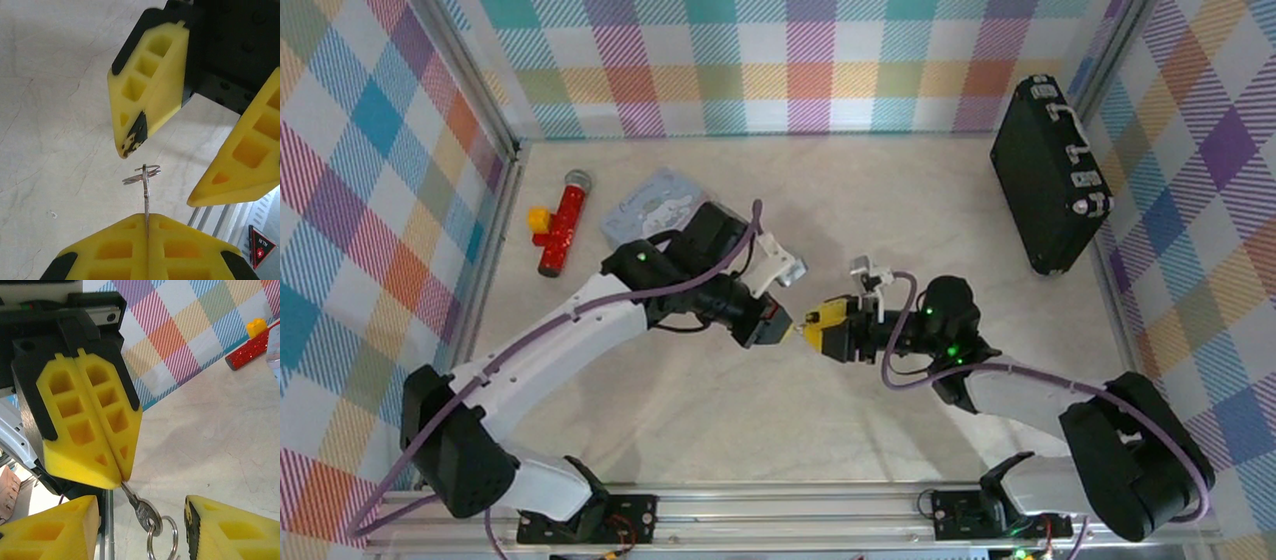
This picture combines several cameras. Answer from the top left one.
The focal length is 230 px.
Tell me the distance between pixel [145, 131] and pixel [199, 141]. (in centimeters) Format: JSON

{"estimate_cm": 25.8}

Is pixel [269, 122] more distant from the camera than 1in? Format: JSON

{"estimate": true}

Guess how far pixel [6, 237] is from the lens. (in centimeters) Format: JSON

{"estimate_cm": 24.0}

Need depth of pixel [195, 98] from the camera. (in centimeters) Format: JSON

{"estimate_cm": 36.5}

